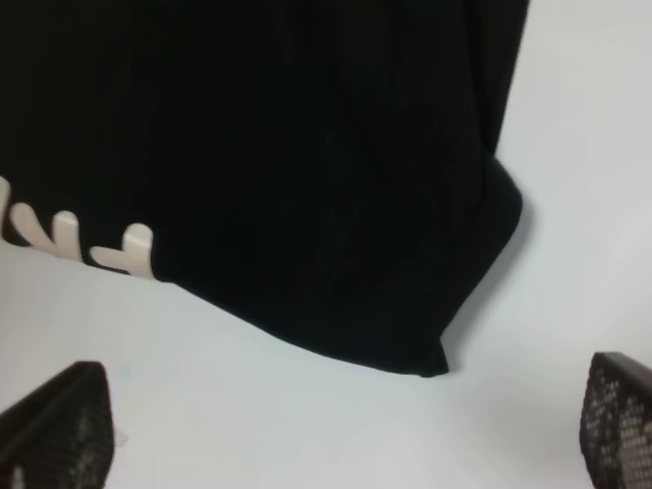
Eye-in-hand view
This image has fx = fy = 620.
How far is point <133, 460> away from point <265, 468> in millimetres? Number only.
74
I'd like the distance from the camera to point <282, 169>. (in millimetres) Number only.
307
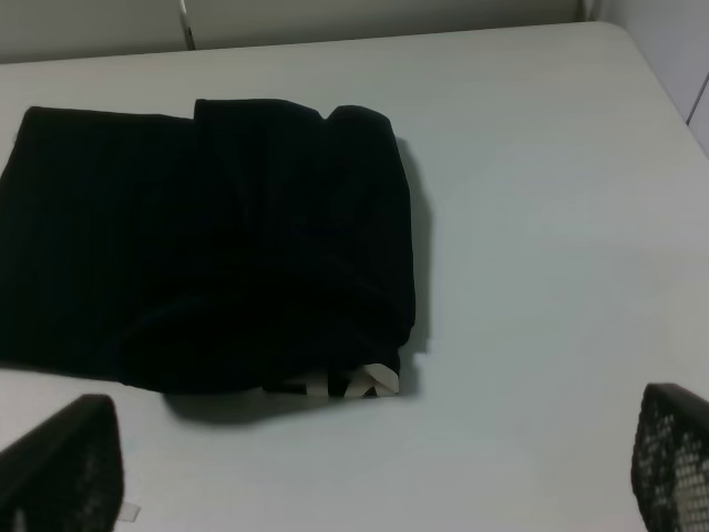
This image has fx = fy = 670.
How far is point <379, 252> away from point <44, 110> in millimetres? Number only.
340
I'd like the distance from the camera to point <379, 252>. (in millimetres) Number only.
464
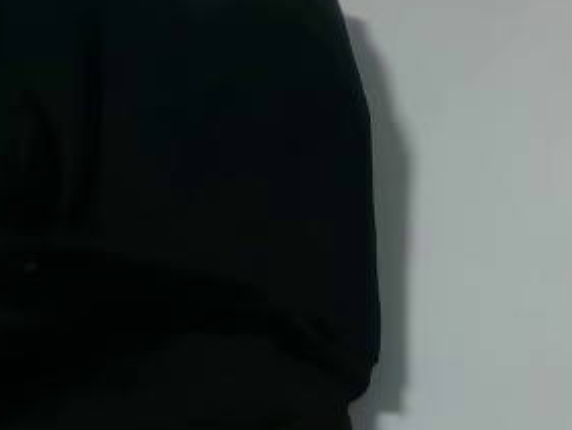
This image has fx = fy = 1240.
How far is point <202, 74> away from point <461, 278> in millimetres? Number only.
135
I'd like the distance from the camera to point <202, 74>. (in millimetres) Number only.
511
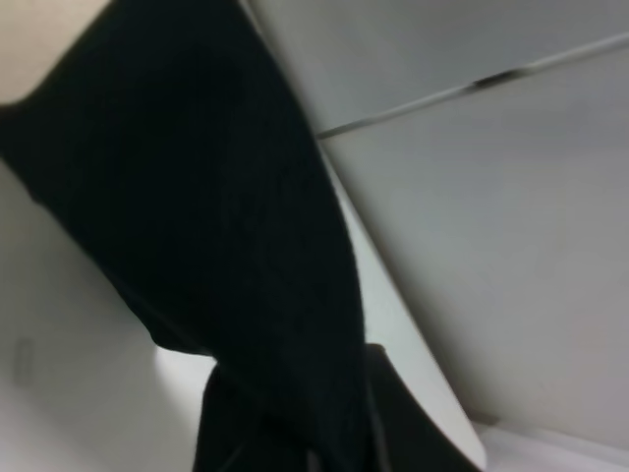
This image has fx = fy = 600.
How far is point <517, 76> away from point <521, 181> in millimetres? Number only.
91
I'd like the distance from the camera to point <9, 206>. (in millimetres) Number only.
422
